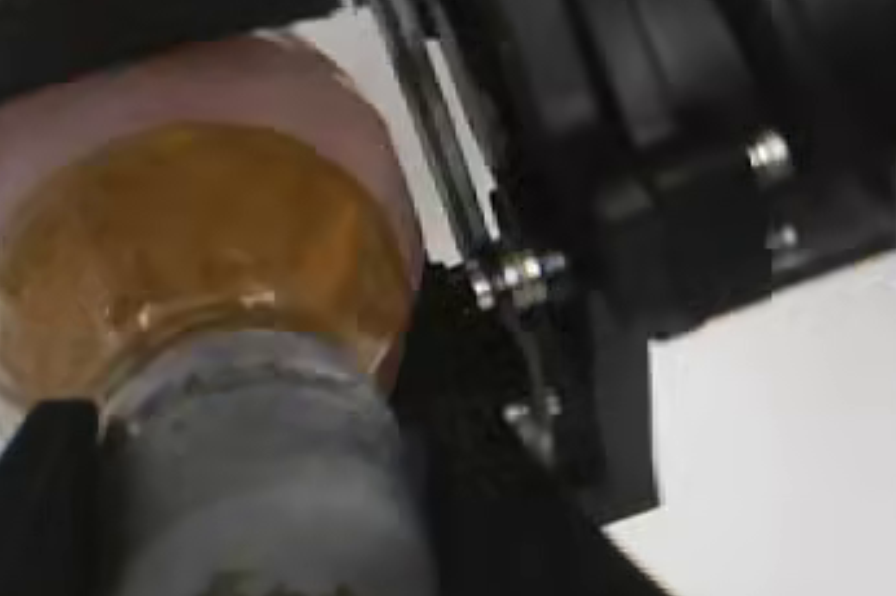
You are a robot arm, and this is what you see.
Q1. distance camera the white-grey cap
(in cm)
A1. Looks like 10.4 cm.

